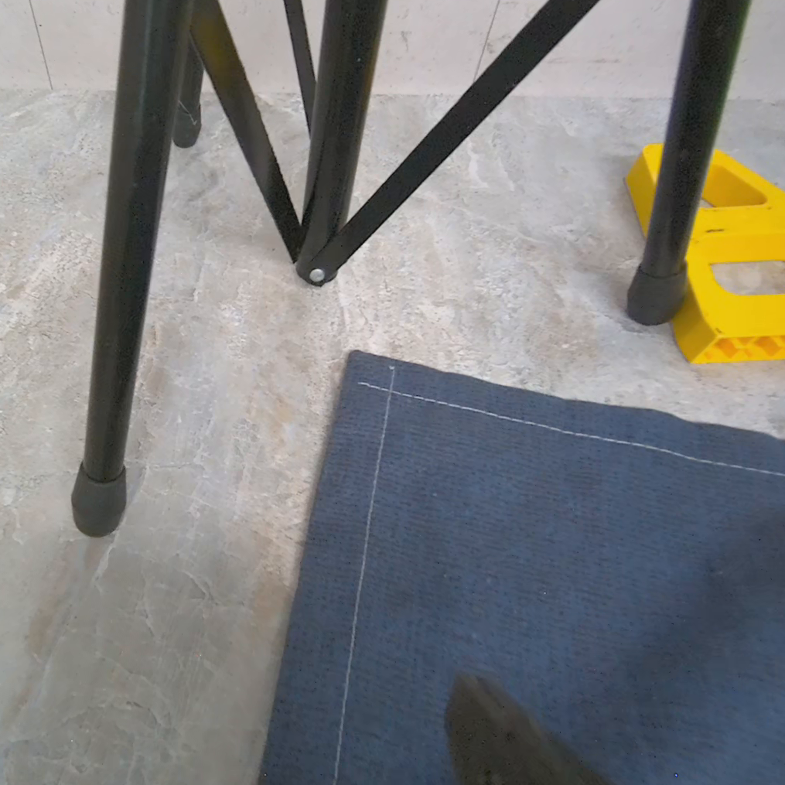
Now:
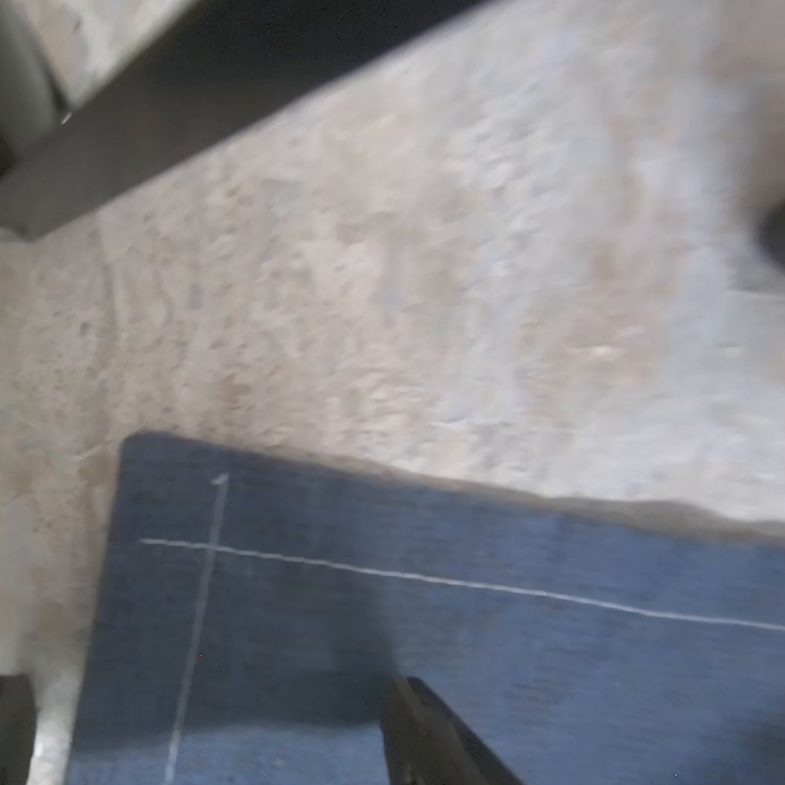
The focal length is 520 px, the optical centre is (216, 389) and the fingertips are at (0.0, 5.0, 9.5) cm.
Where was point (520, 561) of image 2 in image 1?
[550, 415]
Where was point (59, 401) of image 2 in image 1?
[321, 344]
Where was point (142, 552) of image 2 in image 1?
[356, 395]
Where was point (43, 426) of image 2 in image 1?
[314, 351]
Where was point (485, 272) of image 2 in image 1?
[500, 318]
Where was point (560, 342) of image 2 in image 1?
[544, 342]
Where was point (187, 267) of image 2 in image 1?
[373, 309]
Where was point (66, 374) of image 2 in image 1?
[324, 336]
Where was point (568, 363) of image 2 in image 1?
[550, 349]
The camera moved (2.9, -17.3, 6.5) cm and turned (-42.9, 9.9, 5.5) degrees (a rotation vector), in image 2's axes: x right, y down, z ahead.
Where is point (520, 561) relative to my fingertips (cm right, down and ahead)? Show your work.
In image 1: (550, 415)
Lens distortion: small
Without the rotation = (550, 415) rotated by (42.9, -9.9, -5.5) degrees = (492, -66)
Parallax in y = -66 − 561 = -627 px
Pixels from centre = -66 − 389 = -455 px
Depth = (focal length × move down − pixels from centre × move ahead) / parallax = (520 × (-17.3) − (-455) × 6.5) / (-627) = (-8996 − (-2957.5)) / (-627) = -6038.5 / (-627) = 9.6 cm
Right of the camera ≈ 5.6 cm
Down from the camera ≈ 3.0 cm
From the fingertips = (right, down, depth) − fingertips = (5.6, 3.0, 9.6) − (0.0, 5.0, 9.5) = (5.6, -2.0, 0.1) cm
Would closing now pinch that exact spot? no
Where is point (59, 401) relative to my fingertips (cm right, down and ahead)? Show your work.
In image 1: (321, 344)
Lens distortion: small
Without the rotation = (321, 344) rotated by (42.9, -9.9, -5.5) degrees = (220, -189)
Parallax in y = -189 − 401 = -590 px
Pixels from centre = -189 − 389 = -578 px
Depth = (focal length × move down − pixels from centre × move ahead) / parallax = (520 × (-17.3) − (-578) × 6.5) / (-590) = (-8996 − (-3757)) / (-590) = -5239 / (-590) = 8.9 cm
Right of the camera = (x − centre x) × depth / focal length = (59 − 216) × 8.9 / 520 = -2.7 cm
Down from the camera = (y − centre y) × depth / focal length = (401 − 389) × 8.9 / 520 = 0.2 cm
From the fingertips = (right, down, depth) − fingertips = (-2.7, 0.2, 8.9) − (0.0, 5.0, 9.5) = (-2.7, -4.8, -0.6) cm
Would closing now pinch that exact spot? no
